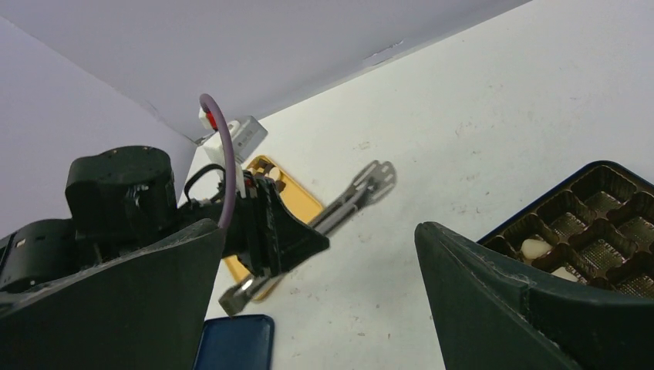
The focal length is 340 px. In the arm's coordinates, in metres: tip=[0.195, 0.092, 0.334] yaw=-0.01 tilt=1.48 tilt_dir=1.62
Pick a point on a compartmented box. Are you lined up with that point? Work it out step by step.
Compartmented box: pixel (591, 217)
Where the gripper would land if lowered vertically: (483, 336)
Offset right in the image ≈ 0.144 m
Offset up in the image ≈ 0.101 m
Image right, in the arm's axes = (cos(yaw), sin(yaw)) = (cos(-0.01), sin(-0.01)) = (1.000, -0.010)
Image up, in the arm's axes = (-sin(yaw), cos(yaw)) = (0.010, 1.000)
Move = offset right × image right + offset up × image up = 0.144 × (1.000, -0.010) + 0.101 × (0.010, 1.000) = (0.145, 0.100) m
New position = tip + move = (0.195, 0.092) + (0.145, 0.100) = (0.340, 0.192) m
Length of the move = √(0.145² + 0.100²) = 0.176 m
Lined up (within 0.02 m)? 0.176 ≥ 0.02, so no
